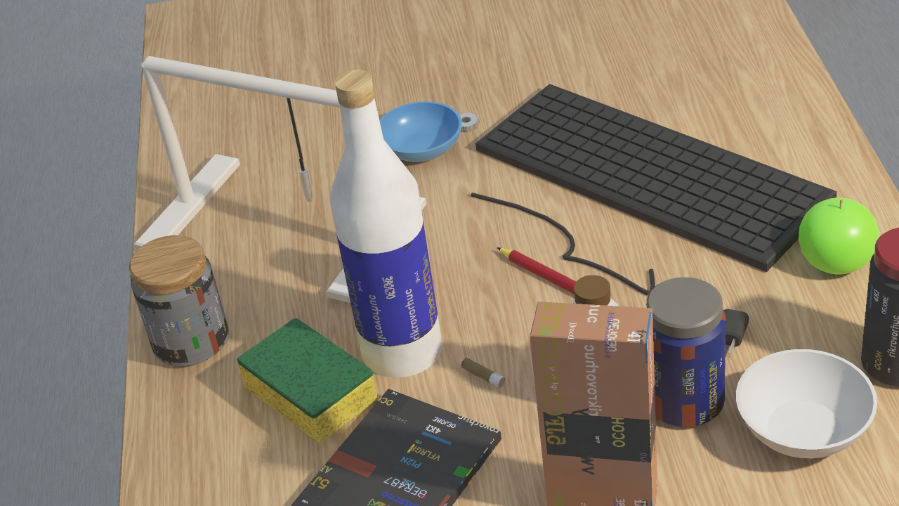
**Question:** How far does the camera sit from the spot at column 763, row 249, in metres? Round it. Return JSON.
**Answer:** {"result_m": 1.4}

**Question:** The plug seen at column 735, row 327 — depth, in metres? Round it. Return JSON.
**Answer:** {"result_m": 1.3}

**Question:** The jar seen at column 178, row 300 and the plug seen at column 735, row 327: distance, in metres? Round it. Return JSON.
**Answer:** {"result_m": 0.5}

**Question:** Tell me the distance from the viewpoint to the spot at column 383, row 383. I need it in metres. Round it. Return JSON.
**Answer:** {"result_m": 1.4}

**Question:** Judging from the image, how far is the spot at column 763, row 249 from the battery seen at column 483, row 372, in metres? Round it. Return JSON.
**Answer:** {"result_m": 0.3}

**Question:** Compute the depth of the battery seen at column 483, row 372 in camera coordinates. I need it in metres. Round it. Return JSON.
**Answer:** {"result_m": 1.4}

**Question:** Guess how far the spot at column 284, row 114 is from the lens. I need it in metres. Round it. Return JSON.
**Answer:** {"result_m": 1.7}

